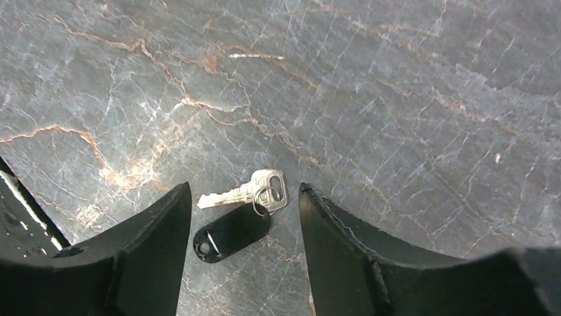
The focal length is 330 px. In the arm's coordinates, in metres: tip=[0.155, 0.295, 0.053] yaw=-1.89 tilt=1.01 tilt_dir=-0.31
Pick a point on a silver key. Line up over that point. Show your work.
Silver key: at (255, 190)
Going straight down, the gripper lands at: (247, 191)
Offset right in the image ≈ 0.005 m
Offset up in the image ≈ 0.001 m
Image right, in the arm's axes = (cos(yaw), sin(yaw)) = (cos(-1.89), sin(-1.89)) = (-0.314, -0.949)
Image up, in the arm's axes = (-sin(yaw), cos(yaw)) = (0.949, -0.314)
Move = offset right · image right + offset up · image up = 0.005 · (-0.314, -0.949) + 0.001 · (0.949, -0.314) = (-0.001, -0.005) m
New position = tip + move = (0.155, 0.295) + (-0.001, -0.005) = (0.154, 0.290) m
Distance to move = √((-0.001)² + (-0.005)²) = 0.005 m
Lined up before the move (within 0.02 m)? 0.005 < 0.02, so yes
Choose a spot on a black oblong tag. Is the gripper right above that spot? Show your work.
Black oblong tag: at (239, 228)
Going straight down, the gripper lands at: (247, 191)
Offset right in the image ≈ -0.004 m
Offset up in the image ≈ -0.021 m
Image right, in the arm's axes = (cos(yaw), sin(yaw)) = (cos(-1.89), sin(-1.89)) = (-0.314, -0.949)
Image up, in the arm's axes = (-sin(yaw), cos(yaw)) = (0.949, -0.314)
Move = offset right · image right + offset up · image up = -0.004 · (-0.314, -0.949) + (-0.021) · (0.949, -0.314) = (-0.019, 0.010) m
New position = tip + move = (0.155, 0.295) + (-0.019, 0.010) = (0.136, 0.305) m
Distance to move = √((-0.019)² + 0.010²) = 0.021 m
Lined up (within 0.02 m)? 0.021 ≥ 0.02, so no
